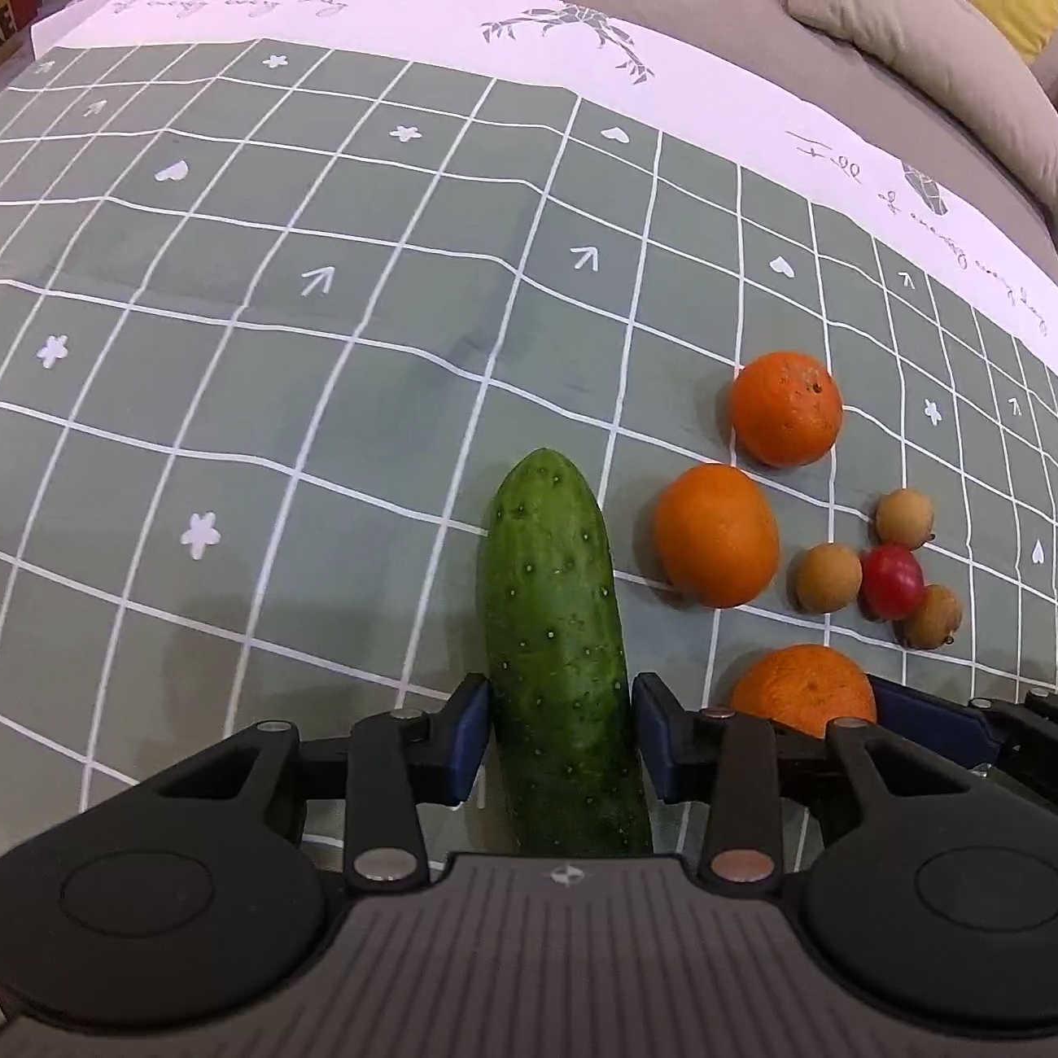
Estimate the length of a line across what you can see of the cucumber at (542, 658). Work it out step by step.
Physical span ≈ 3.3 cm
Edge pixels: (486, 667), (623, 647)
Span in pixels = √((623 - 486)² + (667 - 647)²) = 138 px
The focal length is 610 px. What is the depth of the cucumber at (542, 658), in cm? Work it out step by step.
Depth = focal length · physical span / span in pixels = 610 · 3.3 / 138 = 14.6 cm
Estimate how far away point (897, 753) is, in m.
0.082
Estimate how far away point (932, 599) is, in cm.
20.9
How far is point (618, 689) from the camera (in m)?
0.142
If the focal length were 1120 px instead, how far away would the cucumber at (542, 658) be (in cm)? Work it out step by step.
Depth = focal length · physical span / span in pixels = 1120 · 3.3 / 138 = 26.8 cm
